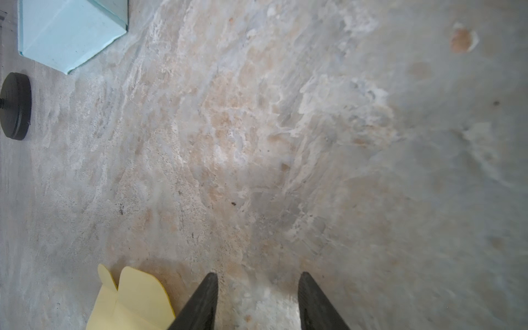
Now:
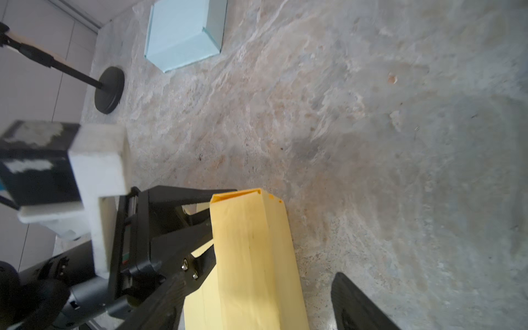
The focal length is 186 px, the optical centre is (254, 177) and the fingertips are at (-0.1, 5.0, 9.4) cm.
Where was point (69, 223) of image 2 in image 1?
out of view
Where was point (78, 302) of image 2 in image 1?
out of view
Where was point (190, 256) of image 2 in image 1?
out of view
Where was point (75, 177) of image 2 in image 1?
out of view
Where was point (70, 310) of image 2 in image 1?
out of view
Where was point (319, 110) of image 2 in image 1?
[295, 125]
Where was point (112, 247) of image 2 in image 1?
out of view
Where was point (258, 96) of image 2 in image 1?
[188, 103]
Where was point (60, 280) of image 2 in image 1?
out of view
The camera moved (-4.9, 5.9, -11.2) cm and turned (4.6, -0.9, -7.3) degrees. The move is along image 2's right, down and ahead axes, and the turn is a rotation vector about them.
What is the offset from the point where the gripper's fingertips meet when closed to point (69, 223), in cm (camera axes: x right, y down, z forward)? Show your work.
Match in image 1: out of view, so can't triangulate
Depth ~ 11.1 cm
Right of the camera ~ -11.1 cm
Down from the camera ~ 2.5 cm
From the fingertips = (right, down, depth) - fingertips = (-11.1, 2.5, 11.1) - (-0.1, 5.0, 9.4) = (-11.0, -2.5, 1.7) cm
Between the fingers? no
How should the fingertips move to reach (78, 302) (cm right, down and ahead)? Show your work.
Match in image 1: out of view, so can't triangulate
Depth ~ 13.0 cm
Right of the camera ~ -12.4 cm
Down from the camera ~ 8.2 cm
From the fingertips = (right, down, depth) - fingertips = (-12.4, 8.2, 13.0) - (-0.1, 5.0, 9.4) = (-12.3, 3.2, 3.6) cm
Between the fingers? no
